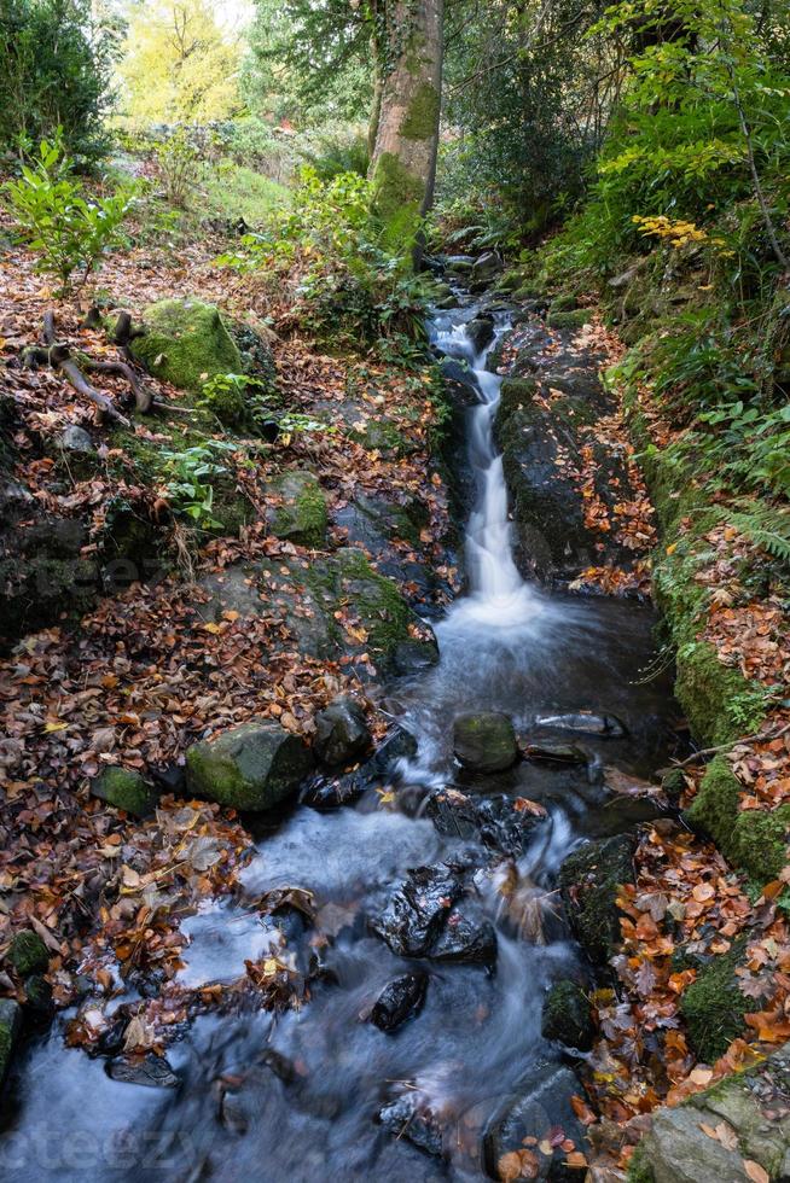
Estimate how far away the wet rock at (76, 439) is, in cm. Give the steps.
Opposite edges: (57, 441), (93, 441)
True size ≈ 28.5 cm
Apparent size = 93 - 57 = 36 px
Focal length ≈ 650 px
Distance from the camera = focal length · true size / apparent size = 650 · 28.5 / 36 = 514.6 cm
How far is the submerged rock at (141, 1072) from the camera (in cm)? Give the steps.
Opposite edges: (104, 1069), (177, 1074)
True size ≈ 36.1 cm
Apparent size = √((177 - 104)² + (1074 - 1069)²) = 73 px
Distance from the camera = focal length · true size / apparent size = 650 · 36.1 / 73 = 321.4 cm
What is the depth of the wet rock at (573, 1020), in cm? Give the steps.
Opposite edges: (569, 980), (569, 1049)
True size ≈ 36.2 cm
Apparent size = 1049 - 980 = 69 px
Distance from the camera = focal length · true size / apparent size = 650 · 36.2 / 69 = 341.0 cm
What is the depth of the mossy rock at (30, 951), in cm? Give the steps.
Opposite edges: (26, 929), (26, 978)
True size ≈ 25.5 cm
Apparent size = 978 - 929 = 49 px
Distance from the camera = focal length · true size / apparent size = 650 · 25.5 / 49 = 338.3 cm
